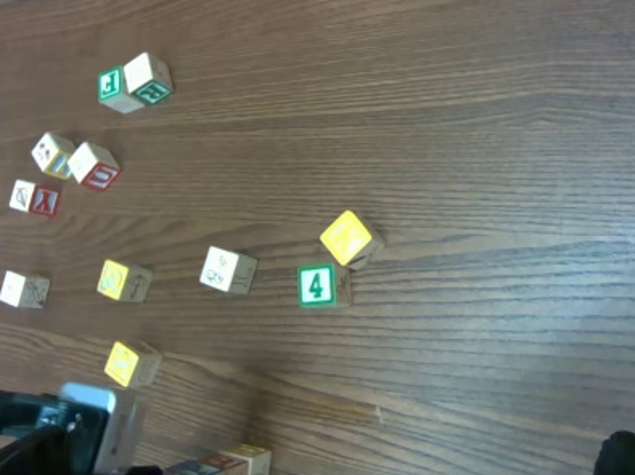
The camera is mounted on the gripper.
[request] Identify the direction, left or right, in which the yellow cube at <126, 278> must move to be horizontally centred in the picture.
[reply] right
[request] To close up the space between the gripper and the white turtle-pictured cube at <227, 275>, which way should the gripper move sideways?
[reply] left
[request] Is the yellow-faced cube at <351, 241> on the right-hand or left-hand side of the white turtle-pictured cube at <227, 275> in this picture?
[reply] right
